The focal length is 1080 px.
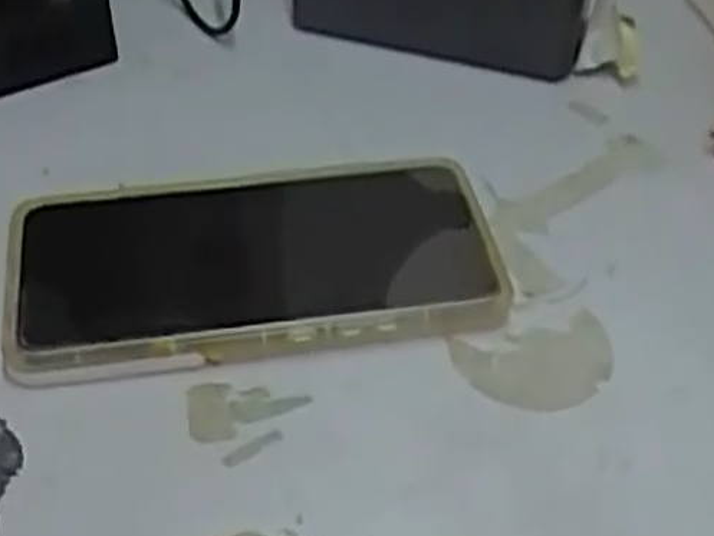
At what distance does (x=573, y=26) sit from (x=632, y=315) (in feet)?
0.506

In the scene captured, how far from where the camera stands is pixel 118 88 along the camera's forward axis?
19.02 inches

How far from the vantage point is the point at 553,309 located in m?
0.378

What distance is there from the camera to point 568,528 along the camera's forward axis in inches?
12.51

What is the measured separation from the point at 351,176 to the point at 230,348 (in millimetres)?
95

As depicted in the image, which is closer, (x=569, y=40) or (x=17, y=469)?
(x=17, y=469)

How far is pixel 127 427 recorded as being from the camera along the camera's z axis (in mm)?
337

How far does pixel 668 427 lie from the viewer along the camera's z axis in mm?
346

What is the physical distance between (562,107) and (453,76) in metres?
0.052

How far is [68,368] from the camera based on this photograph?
1.121ft

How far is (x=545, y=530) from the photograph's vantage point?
0.317 metres

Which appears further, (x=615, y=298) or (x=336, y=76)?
(x=336, y=76)

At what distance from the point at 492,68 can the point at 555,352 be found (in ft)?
0.571

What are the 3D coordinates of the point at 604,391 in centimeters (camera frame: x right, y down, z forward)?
(8.1, 4.0, 35.2)

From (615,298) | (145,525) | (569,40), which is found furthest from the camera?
(569,40)

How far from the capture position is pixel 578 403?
348 mm

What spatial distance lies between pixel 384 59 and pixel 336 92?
27 mm

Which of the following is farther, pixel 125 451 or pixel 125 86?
pixel 125 86

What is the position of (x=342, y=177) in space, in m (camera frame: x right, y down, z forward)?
(-0.005, -0.034, 0.411)

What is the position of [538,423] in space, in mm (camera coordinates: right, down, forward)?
(57, 49, 343)

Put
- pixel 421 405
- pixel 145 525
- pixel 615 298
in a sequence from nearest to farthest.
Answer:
pixel 145 525 → pixel 421 405 → pixel 615 298

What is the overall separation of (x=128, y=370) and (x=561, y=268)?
15.8 cm

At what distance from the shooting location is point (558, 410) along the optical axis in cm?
34.6
